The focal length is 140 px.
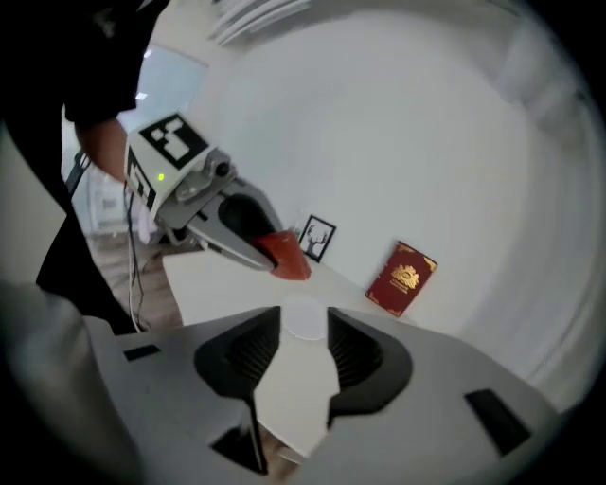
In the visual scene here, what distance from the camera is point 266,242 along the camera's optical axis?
0.142 meters

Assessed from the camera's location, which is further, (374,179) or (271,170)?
(271,170)

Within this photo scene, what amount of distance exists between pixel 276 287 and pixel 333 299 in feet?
0.678

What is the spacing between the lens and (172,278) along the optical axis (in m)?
0.280

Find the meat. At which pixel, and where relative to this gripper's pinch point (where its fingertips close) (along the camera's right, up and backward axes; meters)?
[285, 254], offset (-0.011, 0.038, -0.035)

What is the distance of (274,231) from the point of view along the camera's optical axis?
0.164m

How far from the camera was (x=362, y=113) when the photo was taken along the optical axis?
0.531 m

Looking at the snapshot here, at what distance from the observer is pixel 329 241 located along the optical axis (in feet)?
2.234

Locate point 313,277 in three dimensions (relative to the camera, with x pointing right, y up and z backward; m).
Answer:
(0.041, -0.155, -0.573)

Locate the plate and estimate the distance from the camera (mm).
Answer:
(306, 317), 358 mm

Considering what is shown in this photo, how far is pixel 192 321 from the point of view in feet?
0.726

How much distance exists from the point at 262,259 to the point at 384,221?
57.1cm

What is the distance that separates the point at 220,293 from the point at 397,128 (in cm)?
88.9

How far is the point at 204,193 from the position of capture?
12.4 cm

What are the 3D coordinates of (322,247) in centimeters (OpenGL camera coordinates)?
(9.1, -4.2, -69.9)

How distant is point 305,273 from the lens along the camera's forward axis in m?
0.149

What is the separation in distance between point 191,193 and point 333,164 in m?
0.670

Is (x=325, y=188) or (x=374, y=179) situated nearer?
(x=374, y=179)

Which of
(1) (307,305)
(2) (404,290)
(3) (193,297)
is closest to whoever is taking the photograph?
(3) (193,297)
